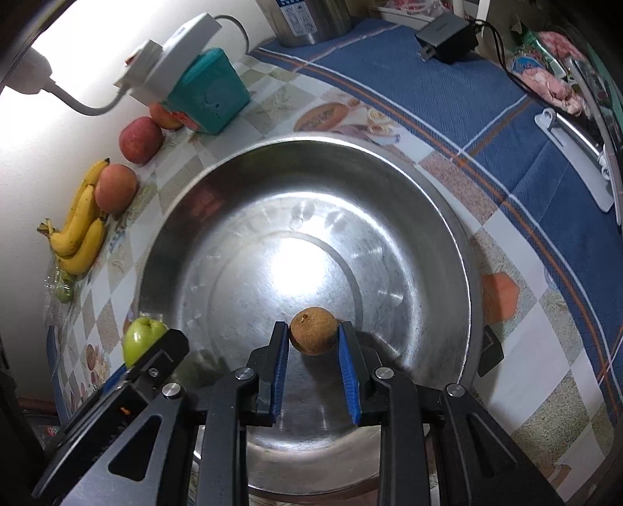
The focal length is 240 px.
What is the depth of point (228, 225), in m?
0.178
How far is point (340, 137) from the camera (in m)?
0.128
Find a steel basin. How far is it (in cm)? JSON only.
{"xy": [297, 222], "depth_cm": 16.0}
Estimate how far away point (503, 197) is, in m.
0.117
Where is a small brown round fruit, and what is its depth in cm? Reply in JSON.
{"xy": [314, 325], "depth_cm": 11.3}
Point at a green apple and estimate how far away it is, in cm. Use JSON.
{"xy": [143, 332], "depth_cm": 11.4}
